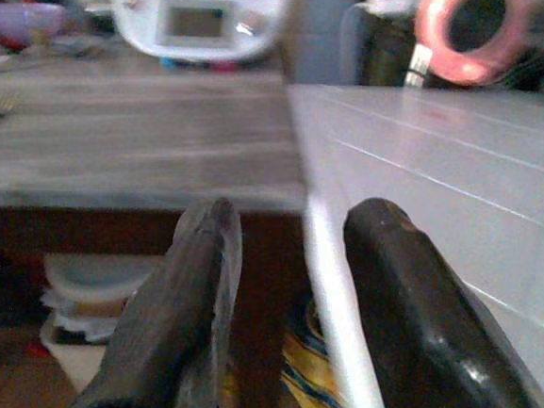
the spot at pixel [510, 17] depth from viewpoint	0.532 m
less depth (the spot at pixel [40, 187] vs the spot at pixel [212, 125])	The spot at pixel [40, 187]
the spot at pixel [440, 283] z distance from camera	0.066 m
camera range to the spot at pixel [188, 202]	0.296 m
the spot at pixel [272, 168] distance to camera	0.345 m
